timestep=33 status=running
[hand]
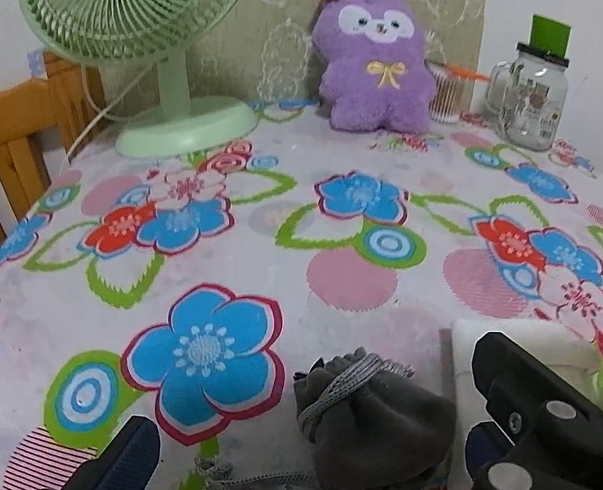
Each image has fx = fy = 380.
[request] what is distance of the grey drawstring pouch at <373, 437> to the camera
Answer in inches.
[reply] 4.4 inches
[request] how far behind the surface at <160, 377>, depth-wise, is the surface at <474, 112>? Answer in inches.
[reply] 14.8 inches
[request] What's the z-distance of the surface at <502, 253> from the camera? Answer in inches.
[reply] 9.7 inches
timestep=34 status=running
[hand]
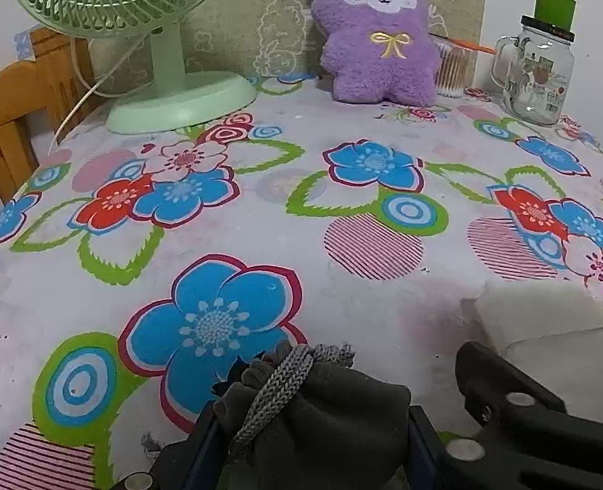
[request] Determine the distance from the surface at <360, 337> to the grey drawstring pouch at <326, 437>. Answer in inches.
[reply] 2.8 inches
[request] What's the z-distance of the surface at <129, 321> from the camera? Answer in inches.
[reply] 6.4 inches
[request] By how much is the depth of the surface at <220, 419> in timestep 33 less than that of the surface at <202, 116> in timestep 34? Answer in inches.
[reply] 8.3 inches
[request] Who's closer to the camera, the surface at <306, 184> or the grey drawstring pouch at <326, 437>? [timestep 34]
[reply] The grey drawstring pouch at <326, 437>
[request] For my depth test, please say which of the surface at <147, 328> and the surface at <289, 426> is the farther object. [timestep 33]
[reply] The surface at <147, 328>
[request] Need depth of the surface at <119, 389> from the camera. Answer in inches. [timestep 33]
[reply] 6.3 inches
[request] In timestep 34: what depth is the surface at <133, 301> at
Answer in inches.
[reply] 6.9 inches
